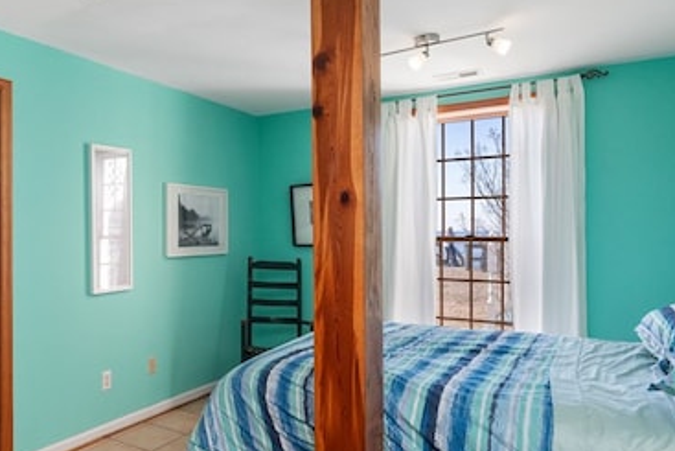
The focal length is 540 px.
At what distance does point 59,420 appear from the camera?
287cm

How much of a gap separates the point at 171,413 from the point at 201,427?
1.59 meters

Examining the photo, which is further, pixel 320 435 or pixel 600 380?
pixel 600 380

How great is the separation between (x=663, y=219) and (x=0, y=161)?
3.86 m

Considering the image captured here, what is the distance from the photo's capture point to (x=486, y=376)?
2352 millimetres

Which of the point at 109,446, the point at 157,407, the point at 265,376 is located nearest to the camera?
the point at 265,376

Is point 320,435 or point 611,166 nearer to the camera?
point 320,435

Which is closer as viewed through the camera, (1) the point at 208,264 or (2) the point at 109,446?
(2) the point at 109,446

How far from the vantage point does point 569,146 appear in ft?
12.3

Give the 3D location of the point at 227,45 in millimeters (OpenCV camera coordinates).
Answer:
(-637, -1026, 2973)

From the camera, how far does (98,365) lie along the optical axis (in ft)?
10.2

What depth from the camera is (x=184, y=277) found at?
3.90 m

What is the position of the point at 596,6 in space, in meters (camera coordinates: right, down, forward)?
(1.18, -1.03, 2.78)

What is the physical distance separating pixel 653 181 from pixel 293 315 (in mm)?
2641

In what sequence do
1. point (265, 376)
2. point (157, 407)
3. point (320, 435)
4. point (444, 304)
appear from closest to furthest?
point (320, 435), point (265, 376), point (157, 407), point (444, 304)

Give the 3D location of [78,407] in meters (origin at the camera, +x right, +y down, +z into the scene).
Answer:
(-1.55, 1.10, 2.99)

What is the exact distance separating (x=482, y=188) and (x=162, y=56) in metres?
2.49

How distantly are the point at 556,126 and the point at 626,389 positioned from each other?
78.8 inches

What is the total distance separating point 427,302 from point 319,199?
2.45m

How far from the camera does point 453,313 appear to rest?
4.28 meters

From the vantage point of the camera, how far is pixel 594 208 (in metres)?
3.79

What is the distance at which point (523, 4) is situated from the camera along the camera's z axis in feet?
8.84

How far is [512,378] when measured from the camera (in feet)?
7.77
